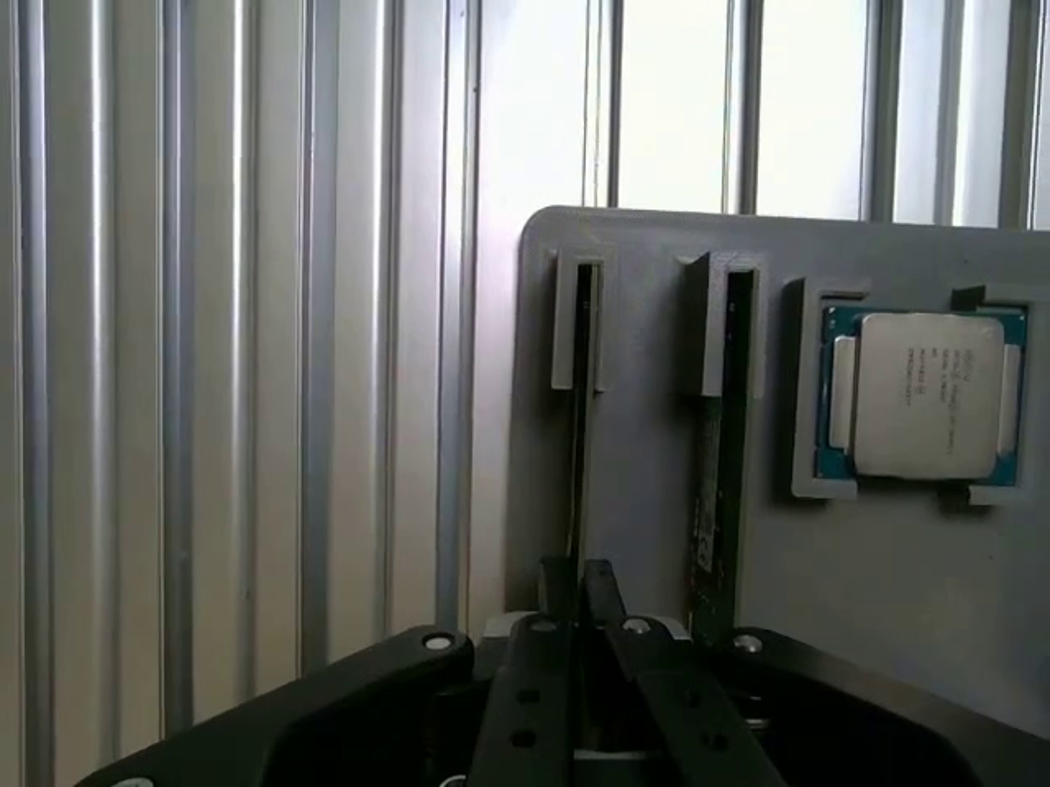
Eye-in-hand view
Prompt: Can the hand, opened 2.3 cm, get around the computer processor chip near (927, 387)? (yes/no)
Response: No

